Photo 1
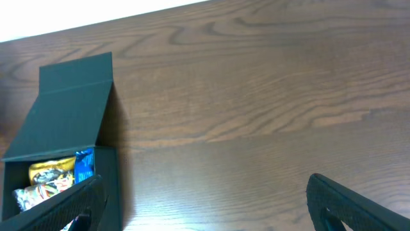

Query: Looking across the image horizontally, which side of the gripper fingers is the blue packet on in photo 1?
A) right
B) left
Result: B
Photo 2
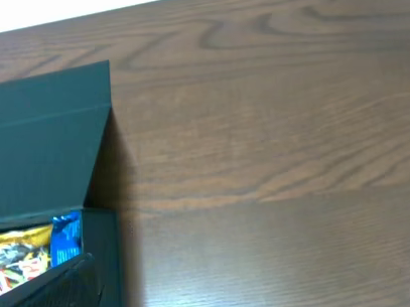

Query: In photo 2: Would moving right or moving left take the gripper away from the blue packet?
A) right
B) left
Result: A
